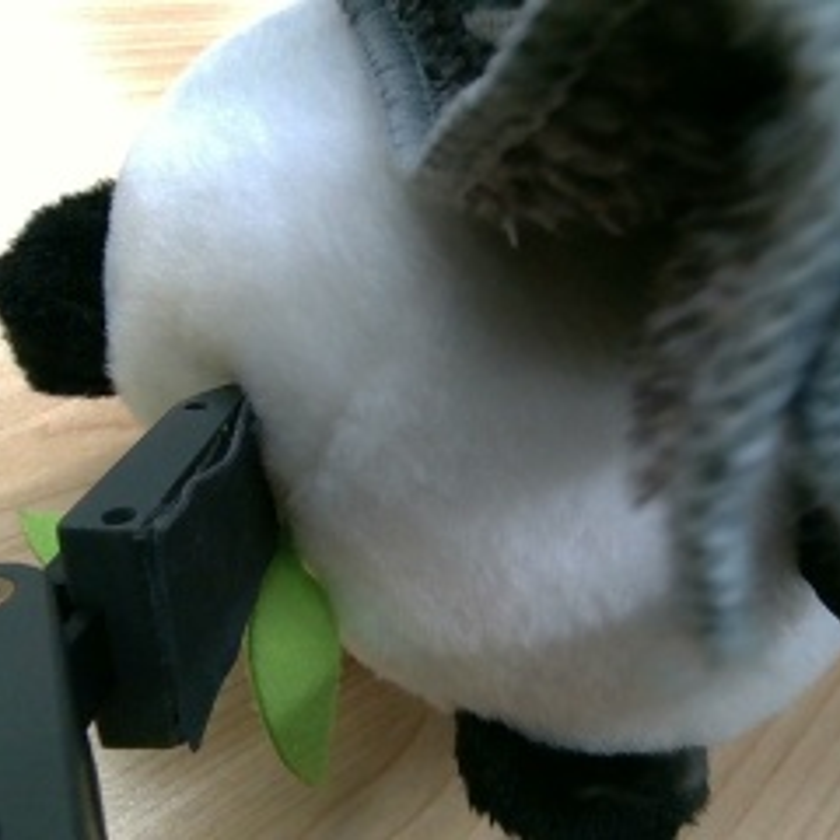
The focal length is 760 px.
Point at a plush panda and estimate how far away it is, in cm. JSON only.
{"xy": [421, 341], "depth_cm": 8.4}
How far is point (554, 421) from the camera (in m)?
0.080
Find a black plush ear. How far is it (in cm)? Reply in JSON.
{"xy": [43, 278], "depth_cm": 11.6}
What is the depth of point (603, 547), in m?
0.079
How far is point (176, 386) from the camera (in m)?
0.103
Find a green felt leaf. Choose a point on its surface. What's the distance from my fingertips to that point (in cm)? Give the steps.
Where the fingertips would meet: pixel (522, 433), depth ~ 11.2 cm
Green felt leaf: pixel (292, 621), depth ~ 9.7 cm
Ahead = object depth - fingertip depth = 9.7 - 11.2 = -1.5 cm
Right of the fingertips ~ -3.1 cm
Down from the fingertips ~ 2.4 cm
Total distance = sqrt(ahead**2 + right**2 + down**2) = sqrt((-1.5)**2 + (-3.1)**2 + 2.4**2) = 4.2 cm
